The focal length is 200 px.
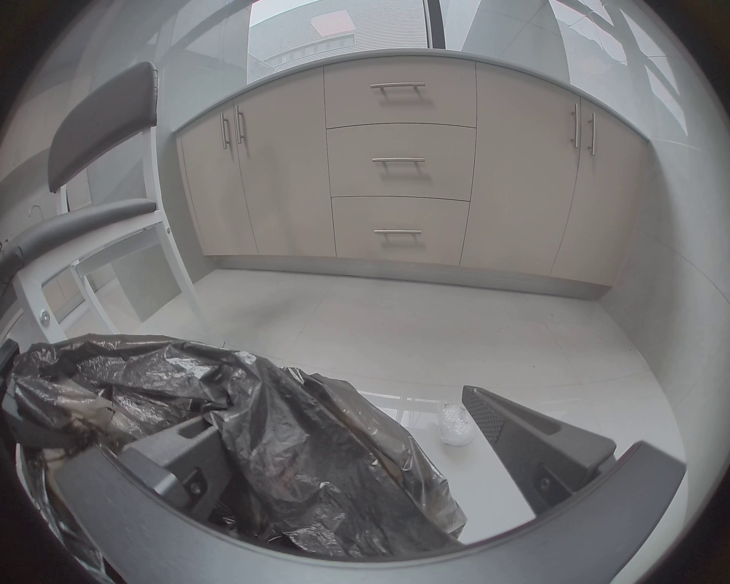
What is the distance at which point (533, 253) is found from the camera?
0.553 m

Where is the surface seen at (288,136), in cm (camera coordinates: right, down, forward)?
(-25.6, -51.9, 52.2)

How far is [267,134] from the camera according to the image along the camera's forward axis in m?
0.523

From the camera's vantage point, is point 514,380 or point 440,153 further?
point 440,153

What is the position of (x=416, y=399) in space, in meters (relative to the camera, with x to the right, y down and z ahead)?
(0.107, 0.224, 0.374)

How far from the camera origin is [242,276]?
0.883 m

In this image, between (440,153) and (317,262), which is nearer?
(440,153)

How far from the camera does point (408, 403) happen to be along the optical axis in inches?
14.49

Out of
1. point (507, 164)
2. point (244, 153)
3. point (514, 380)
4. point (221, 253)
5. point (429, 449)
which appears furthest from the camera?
point (221, 253)

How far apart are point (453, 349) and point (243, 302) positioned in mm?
753

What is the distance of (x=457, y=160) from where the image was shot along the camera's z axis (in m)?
0.474

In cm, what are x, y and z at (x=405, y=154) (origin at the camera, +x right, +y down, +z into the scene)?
(12.0, -40.4, 50.0)

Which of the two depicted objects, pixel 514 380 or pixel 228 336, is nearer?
pixel 514 380

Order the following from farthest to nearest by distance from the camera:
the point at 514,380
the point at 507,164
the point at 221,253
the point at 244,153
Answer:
the point at 221,253
the point at 244,153
the point at 507,164
the point at 514,380

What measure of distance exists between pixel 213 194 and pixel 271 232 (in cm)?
35.4

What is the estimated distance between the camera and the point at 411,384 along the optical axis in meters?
0.405

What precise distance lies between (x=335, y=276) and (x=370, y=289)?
189mm

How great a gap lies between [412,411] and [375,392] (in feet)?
0.289

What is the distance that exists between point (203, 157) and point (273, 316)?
0.768 metres

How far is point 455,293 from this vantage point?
70.4 cm

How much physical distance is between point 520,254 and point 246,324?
0.965 meters

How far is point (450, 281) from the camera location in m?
0.744

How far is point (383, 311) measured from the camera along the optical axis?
0.634 meters
